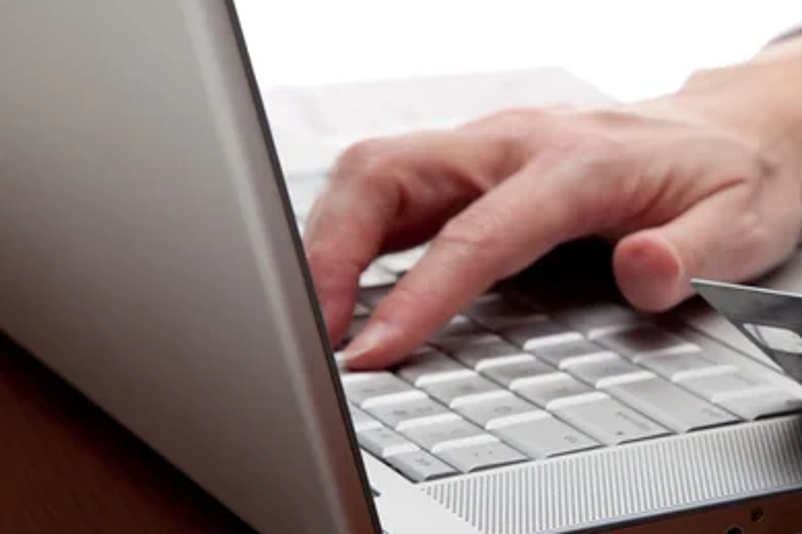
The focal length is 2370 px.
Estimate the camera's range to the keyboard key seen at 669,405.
The camera is 58 centimetres from the keyboard key seen at 669,405.
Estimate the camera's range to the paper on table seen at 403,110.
The camera is 85 centimetres from the paper on table seen at 403,110.
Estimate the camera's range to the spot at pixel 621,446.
The camera is 56 centimetres from the spot at pixel 621,446.
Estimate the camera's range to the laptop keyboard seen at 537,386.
The camera is 60 centimetres from the laptop keyboard seen at 537,386.
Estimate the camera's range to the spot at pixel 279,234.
The camera is 46 centimetres from the spot at pixel 279,234.
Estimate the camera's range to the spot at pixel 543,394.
The camera is 59 centimetres from the spot at pixel 543,394.
